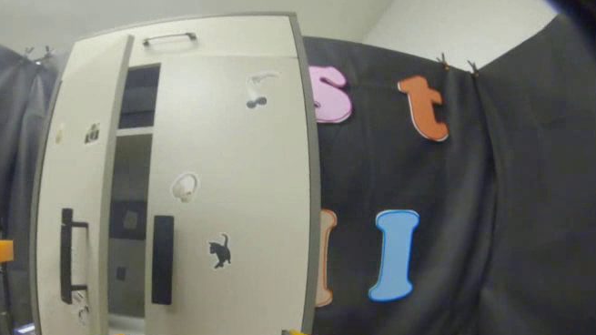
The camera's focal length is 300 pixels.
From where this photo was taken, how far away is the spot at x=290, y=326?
About 39.2 centimetres
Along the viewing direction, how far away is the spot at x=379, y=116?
About 93.8 centimetres
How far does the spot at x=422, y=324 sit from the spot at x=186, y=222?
About 89.6 centimetres
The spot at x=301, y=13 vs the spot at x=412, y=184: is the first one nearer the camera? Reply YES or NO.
NO
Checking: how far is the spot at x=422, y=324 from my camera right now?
About 81.7 centimetres
